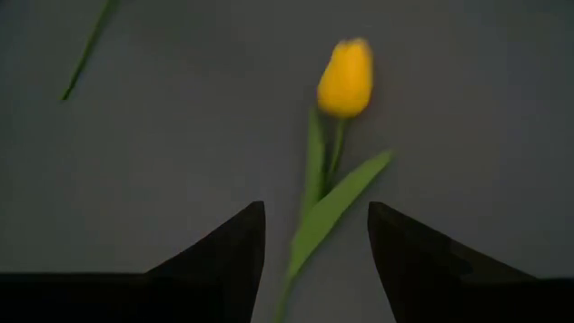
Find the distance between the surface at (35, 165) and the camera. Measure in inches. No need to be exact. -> 12 inches
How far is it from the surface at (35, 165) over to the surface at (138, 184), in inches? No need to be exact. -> 5 inches
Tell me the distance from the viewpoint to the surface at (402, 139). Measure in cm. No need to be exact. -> 20 centimeters
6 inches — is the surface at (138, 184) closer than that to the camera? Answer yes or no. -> No
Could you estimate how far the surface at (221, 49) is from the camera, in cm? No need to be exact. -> 25 centimeters
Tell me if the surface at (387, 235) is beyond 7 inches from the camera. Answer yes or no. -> No
